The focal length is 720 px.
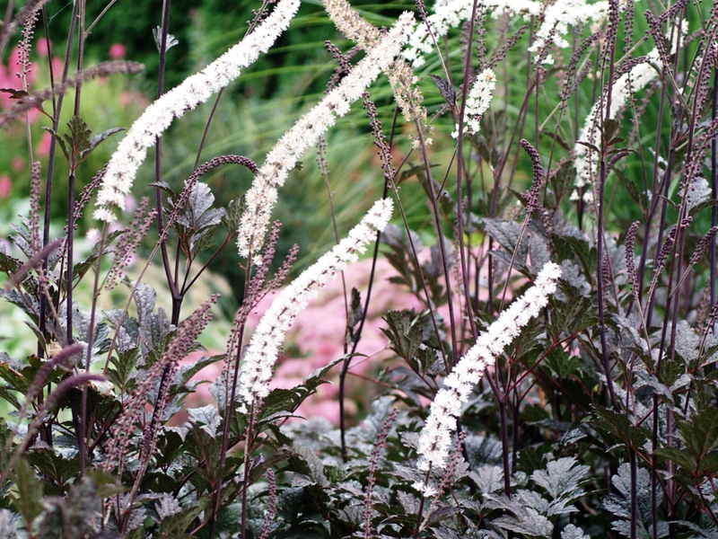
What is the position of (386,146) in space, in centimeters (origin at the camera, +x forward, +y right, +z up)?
(114, 4, 19)

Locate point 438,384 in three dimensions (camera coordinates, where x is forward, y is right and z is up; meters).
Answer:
(1.47, 0.16, -0.24)

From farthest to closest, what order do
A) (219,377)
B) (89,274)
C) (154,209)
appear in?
1. (89,274)
2. (219,377)
3. (154,209)

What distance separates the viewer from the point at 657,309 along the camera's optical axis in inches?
87.2

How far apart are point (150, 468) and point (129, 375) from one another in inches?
7.4

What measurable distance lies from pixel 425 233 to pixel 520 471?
86.0 inches

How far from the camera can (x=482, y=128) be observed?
2016 millimetres

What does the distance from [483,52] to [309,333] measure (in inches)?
84.9

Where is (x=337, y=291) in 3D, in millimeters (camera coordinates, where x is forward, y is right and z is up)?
(3750, -115, -115)

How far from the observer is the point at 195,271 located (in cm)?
533

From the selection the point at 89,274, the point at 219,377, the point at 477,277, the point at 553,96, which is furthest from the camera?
the point at 89,274

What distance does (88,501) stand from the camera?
661mm

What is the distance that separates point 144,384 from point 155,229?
5079mm

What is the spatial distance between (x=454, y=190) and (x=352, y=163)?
2545mm

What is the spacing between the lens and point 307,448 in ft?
4.22

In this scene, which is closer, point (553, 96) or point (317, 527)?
point (317, 527)

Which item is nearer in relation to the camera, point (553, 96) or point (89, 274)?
point (553, 96)

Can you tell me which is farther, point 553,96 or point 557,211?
point 553,96

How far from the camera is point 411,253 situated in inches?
70.9

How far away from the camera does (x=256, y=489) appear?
4.96 feet

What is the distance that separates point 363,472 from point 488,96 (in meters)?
0.71

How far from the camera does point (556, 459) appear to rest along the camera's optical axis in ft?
4.35

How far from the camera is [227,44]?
12.3 feet
